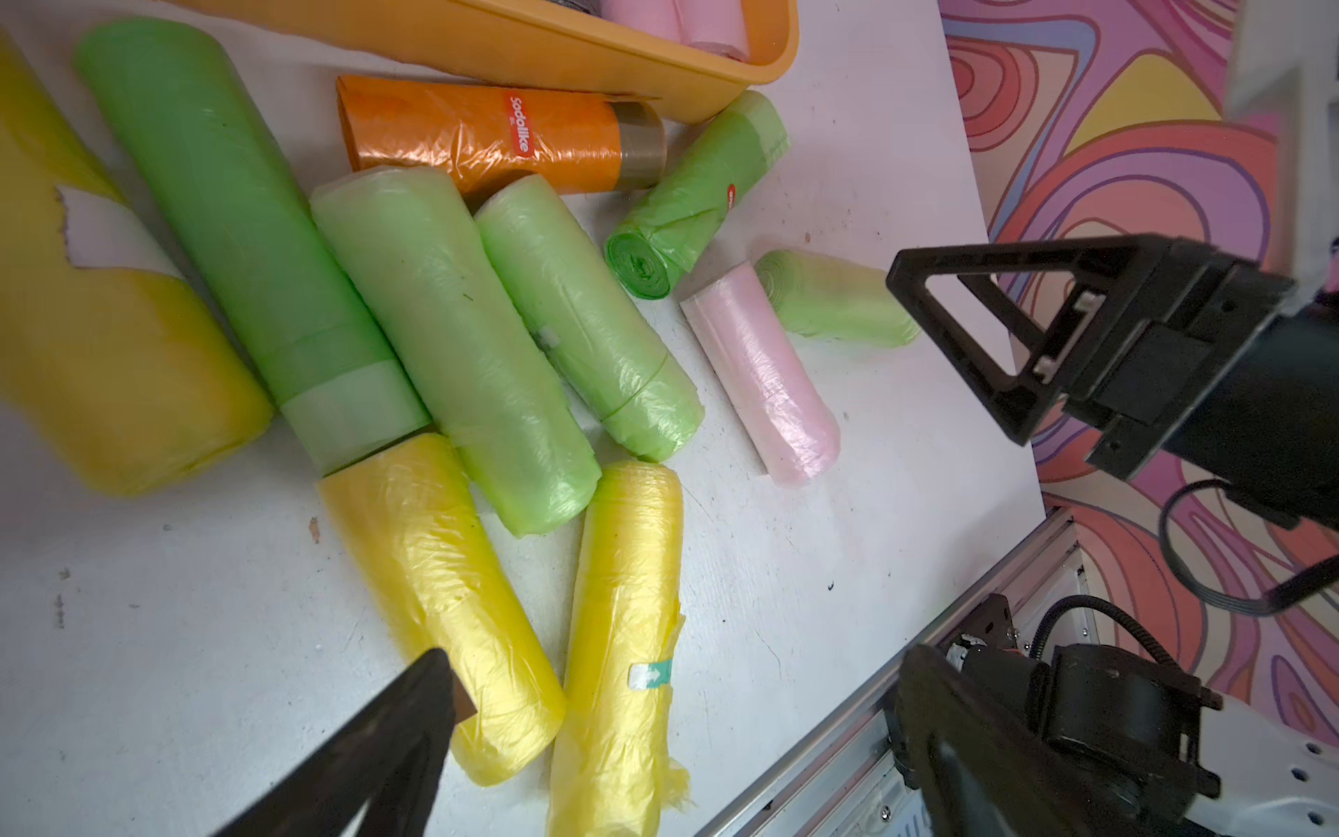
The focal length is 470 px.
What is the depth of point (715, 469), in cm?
29.8
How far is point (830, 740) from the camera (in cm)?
32.6
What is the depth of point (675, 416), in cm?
22.9
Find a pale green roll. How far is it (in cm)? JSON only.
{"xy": [392, 216], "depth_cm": 17.0}
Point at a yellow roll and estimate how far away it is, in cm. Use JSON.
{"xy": [397, 501], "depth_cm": 16.9}
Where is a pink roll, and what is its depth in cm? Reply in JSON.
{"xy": [788, 420], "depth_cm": 28.0}
